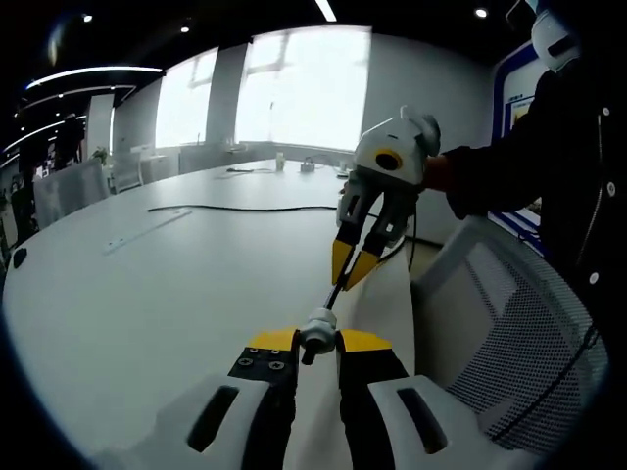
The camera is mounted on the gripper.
the spot at pixel x=315, y=392 distance from viewpoint (feet)	0.5
the spot at pixel x=192, y=139 distance from viewpoint (feet)	8.9
the spot at pixel x=345, y=132 depth from viewpoint (feet)	7.1
